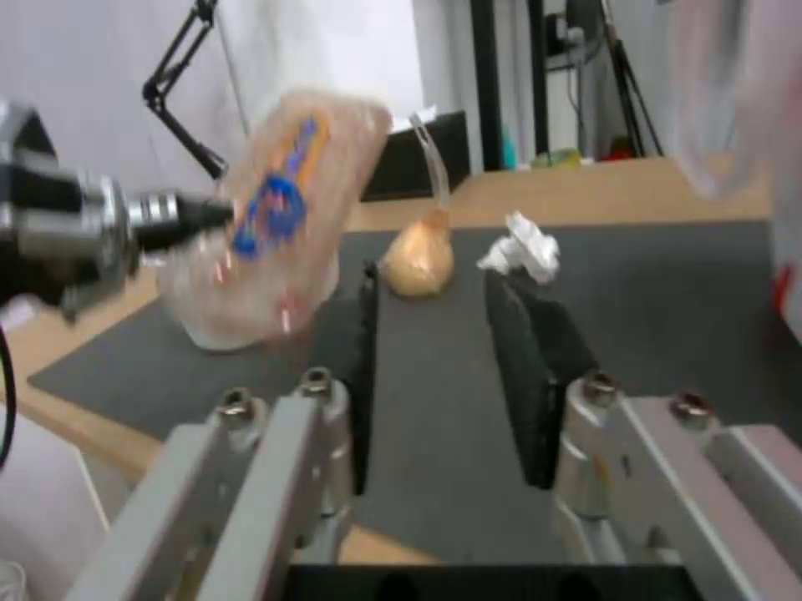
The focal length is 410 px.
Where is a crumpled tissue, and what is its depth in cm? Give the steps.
Pixel: (523, 245)
Edges: (498, 239), (555, 276)
Size in the image = √((555 - 498)² + (276 - 239)²) = 68 px
Physical size ≈ 7.0 cm
Depth = focal length · physical size / size in the image = 410 · 7.0 / 68 = 42.2 cm
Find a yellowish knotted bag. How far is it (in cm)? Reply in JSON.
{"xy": [420, 259], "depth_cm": 44.4}
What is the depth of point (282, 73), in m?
1.01
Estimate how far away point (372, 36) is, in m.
0.88
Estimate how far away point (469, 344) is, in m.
0.37
